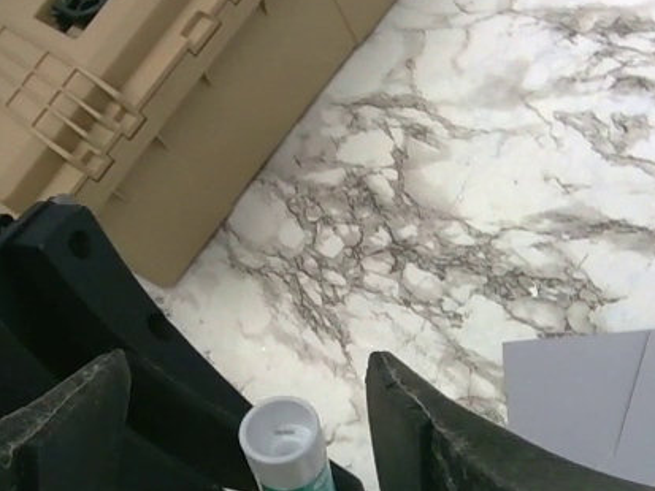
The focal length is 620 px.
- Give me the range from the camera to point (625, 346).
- approximately 42.3 centimeters
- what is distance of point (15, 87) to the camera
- approximately 46.1 centimeters
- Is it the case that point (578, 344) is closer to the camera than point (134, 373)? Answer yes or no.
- no
